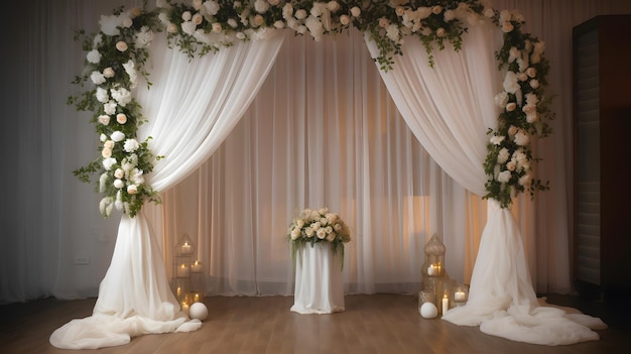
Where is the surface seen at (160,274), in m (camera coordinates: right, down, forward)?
(-1.30, 0.82, 5.66)

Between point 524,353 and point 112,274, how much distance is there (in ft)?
10.7

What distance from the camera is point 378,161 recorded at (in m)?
7.12

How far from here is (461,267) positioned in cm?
709

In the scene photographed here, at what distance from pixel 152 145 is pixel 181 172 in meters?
0.34

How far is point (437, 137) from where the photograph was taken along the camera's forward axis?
19.1 feet

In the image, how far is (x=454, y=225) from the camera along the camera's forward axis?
23.5ft

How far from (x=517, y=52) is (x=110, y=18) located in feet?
11.3

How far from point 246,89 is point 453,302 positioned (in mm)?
2596

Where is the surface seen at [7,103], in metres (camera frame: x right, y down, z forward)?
(-3.11, -0.74, 6.79)

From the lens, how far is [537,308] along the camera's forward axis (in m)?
5.53

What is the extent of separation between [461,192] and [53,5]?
4.64 m

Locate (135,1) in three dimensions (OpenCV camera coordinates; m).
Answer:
(-1.85, -1.80, 6.89)

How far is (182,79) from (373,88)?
2.29 metres

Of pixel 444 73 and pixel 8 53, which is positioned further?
pixel 8 53

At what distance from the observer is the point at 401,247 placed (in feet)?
23.3

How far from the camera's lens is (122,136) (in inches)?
217

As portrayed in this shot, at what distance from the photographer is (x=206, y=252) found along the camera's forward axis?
7.04 meters

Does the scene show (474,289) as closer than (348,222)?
Yes

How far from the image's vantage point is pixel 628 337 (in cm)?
508
